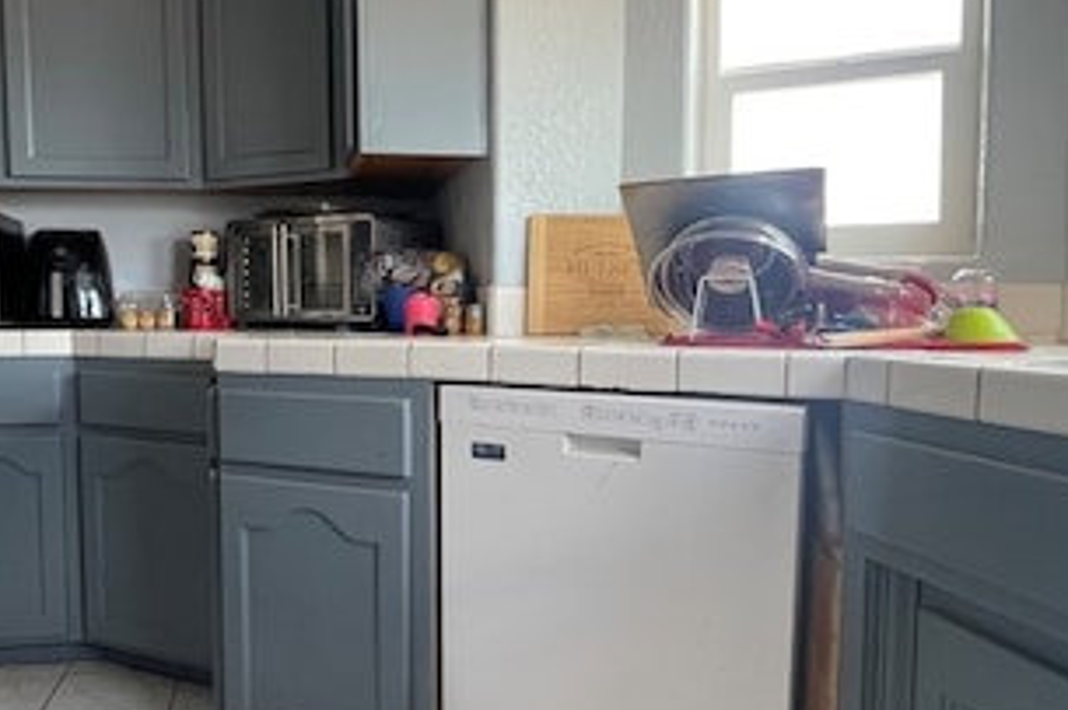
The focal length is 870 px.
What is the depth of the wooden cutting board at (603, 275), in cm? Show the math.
Endpoints: (523, 326), (666, 327)
Physical span ≈ 31.7 cm
Span in pixels = √((666 − 523)² + (327 − 326)²) = 143 px
Distance from the camera = focal length × physical span ÷ span in pixels = 870 × 31.7 ÷ 143 = 192.9 cm
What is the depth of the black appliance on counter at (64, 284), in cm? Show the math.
Endpoints: (71, 228), (71, 328)
Physical span ≈ 27.7 cm
Span in pixels = 328 − 228 = 100 px
Distance from the camera = focal length × physical span ÷ span in pixels = 870 × 27.7 ÷ 100 = 241.0 cm
